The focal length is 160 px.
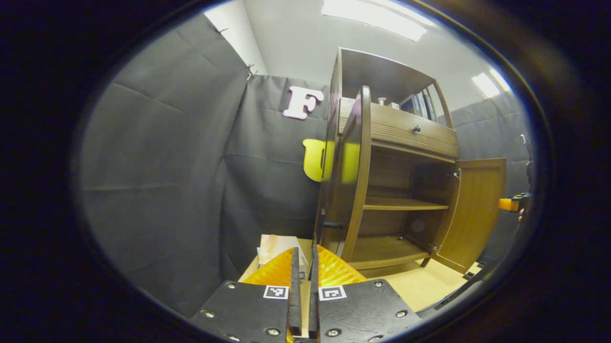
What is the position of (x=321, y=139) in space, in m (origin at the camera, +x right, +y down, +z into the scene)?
(0.117, -0.265, 1.024)

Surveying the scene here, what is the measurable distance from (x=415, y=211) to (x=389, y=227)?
0.667 feet

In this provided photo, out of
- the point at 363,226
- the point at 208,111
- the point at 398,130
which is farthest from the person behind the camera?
the point at 363,226

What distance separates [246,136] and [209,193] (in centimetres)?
47.1

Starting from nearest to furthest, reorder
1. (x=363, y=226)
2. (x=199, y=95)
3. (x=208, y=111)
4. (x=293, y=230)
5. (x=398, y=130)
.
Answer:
1. (x=398, y=130)
2. (x=199, y=95)
3. (x=208, y=111)
4. (x=363, y=226)
5. (x=293, y=230)

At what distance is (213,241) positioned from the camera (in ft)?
2.177

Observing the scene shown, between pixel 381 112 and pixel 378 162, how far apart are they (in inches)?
15.95

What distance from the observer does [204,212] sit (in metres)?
0.640

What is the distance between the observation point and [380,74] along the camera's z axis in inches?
23.95

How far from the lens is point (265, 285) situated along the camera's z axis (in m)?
0.070

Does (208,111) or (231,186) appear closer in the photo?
(208,111)

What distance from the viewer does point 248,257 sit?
0.855m

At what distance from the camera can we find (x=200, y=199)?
0.623 metres

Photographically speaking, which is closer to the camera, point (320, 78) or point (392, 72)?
point (392, 72)

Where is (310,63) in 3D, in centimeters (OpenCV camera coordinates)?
(9.8, -192.3, 174.5)

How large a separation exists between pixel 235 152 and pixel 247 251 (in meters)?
0.761

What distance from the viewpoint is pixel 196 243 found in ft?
1.787

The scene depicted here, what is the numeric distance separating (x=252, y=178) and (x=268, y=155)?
19.9cm

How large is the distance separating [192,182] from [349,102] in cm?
76.0

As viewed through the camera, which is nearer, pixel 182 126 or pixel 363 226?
pixel 182 126

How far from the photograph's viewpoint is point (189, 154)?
55.3 cm

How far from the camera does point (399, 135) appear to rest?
435 millimetres

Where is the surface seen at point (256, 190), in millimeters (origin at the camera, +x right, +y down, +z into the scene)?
(-300, 119, 916)
